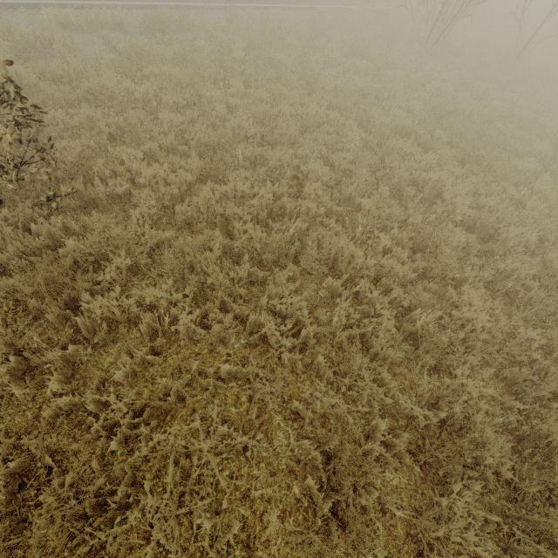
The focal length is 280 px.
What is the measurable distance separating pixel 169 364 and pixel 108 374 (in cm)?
62

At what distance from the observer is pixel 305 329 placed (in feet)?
12.2

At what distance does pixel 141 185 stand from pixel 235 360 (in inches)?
135

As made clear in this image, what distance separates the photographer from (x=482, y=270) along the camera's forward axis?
5.06 m

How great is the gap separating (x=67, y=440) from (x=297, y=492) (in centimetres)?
223

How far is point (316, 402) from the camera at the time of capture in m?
3.09

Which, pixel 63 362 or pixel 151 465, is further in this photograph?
pixel 63 362

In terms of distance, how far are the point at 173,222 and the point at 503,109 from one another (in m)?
10.9

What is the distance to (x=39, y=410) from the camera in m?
2.86

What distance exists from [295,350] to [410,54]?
48.6 ft

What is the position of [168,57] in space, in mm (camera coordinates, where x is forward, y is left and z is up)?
(7535, 2979, 5993)

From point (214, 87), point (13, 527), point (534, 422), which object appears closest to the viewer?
point (13, 527)

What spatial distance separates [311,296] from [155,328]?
2.20 m

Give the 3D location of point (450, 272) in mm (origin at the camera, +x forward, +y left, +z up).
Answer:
(4793, -2943, 112)

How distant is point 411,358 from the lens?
389cm

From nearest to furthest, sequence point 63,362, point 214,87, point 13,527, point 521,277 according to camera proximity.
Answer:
point 13,527 < point 63,362 < point 521,277 < point 214,87

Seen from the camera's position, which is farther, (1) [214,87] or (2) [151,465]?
(1) [214,87]

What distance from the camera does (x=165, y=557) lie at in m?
2.39

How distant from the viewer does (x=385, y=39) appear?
1338 cm

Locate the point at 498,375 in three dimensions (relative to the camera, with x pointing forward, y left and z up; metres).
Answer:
(3.96, -3.11, -1.37)

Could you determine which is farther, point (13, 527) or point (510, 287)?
point (510, 287)

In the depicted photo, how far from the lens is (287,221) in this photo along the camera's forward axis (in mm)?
4621

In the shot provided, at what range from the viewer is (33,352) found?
3.17 meters
